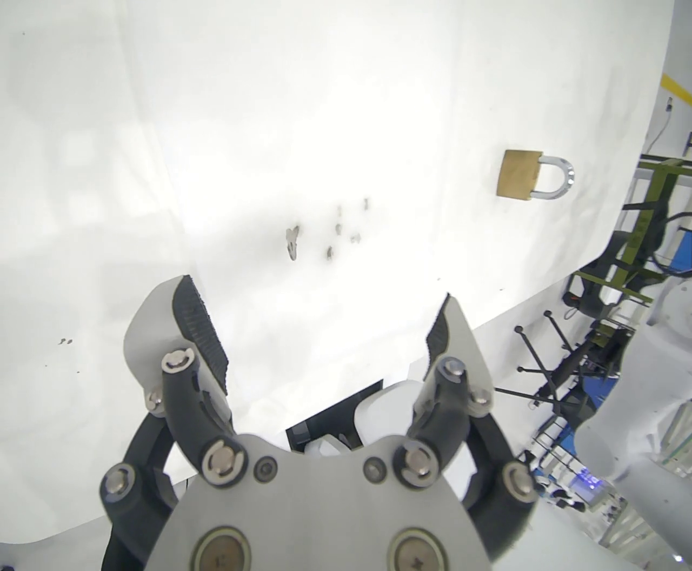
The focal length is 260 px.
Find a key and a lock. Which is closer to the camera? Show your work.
Key: at (292, 244), depth ≈ 18.1 cm
Lock: at (520, 176), depth ≈ 23.8 cm
Depths: 18.1 < 23.8
Closer: key
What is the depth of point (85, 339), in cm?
14.7
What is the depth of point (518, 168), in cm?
23.8
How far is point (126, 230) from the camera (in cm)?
13.5
